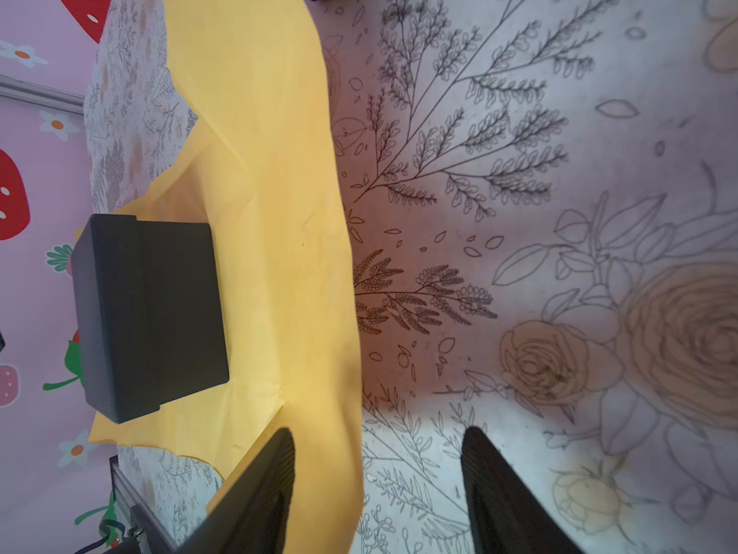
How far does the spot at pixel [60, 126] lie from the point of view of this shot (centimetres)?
68.7 cm
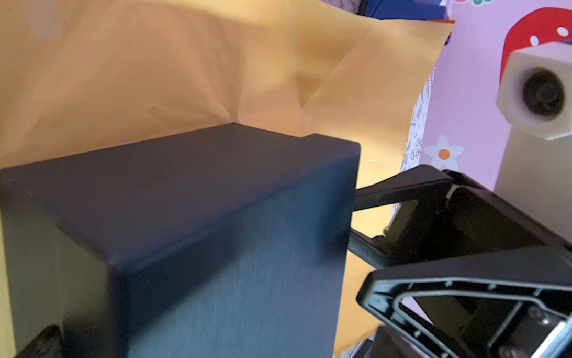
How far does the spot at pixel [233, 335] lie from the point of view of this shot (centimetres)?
10.8 cm
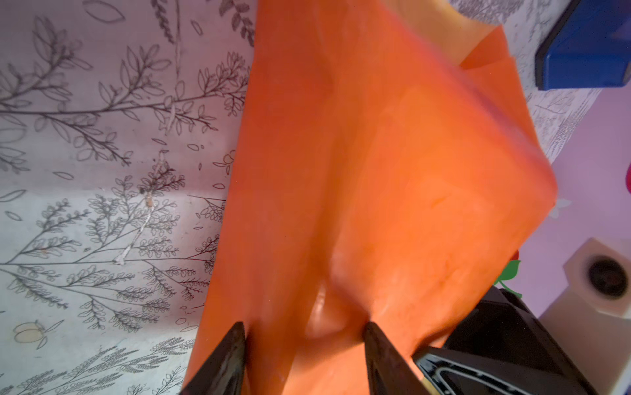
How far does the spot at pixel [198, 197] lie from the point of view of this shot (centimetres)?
12.3 cm
